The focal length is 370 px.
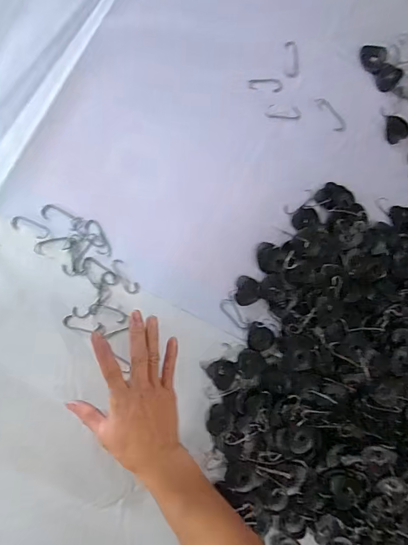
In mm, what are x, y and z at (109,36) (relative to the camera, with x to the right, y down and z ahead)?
(-112, -277, 430)

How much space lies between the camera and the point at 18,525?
416 millimetres

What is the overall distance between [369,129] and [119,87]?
32.3cm

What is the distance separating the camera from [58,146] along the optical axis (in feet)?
1.400

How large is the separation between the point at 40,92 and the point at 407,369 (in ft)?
1.765

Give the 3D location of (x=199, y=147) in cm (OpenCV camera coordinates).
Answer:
(-0.5, -15.2, 44.5)

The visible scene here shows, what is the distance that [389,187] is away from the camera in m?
0.485

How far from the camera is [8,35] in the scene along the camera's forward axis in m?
0.412

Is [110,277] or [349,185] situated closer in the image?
[110,277]

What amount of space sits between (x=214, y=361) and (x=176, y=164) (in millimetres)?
242

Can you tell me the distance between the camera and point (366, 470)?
1.424 ft

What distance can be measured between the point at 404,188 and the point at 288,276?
0.205 metres

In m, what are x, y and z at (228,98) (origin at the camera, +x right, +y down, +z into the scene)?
(0.031, -0.216, 0.452)

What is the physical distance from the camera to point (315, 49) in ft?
1.546

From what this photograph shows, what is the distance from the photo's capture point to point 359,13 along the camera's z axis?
48.2cm

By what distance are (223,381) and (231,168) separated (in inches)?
10.30

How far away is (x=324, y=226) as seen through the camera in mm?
456

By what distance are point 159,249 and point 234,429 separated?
234mm

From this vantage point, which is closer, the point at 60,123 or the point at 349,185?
the point at 60,123

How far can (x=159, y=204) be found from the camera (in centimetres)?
43.5
